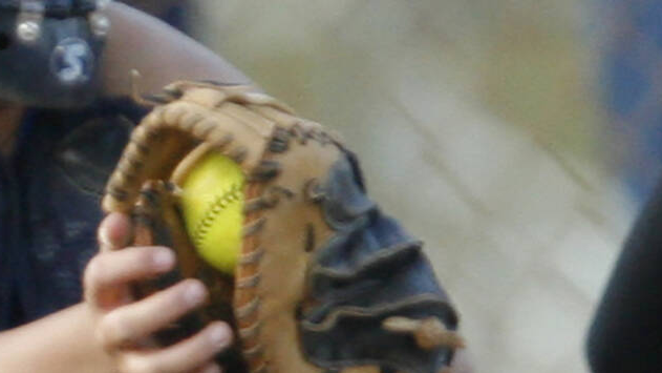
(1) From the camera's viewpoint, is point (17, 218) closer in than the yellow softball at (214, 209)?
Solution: no
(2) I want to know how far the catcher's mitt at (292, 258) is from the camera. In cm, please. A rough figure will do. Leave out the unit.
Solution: 166
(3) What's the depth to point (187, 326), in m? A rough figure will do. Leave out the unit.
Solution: 1.68
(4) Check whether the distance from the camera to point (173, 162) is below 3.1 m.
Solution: yes
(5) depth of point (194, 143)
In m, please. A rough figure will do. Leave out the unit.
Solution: 1.67
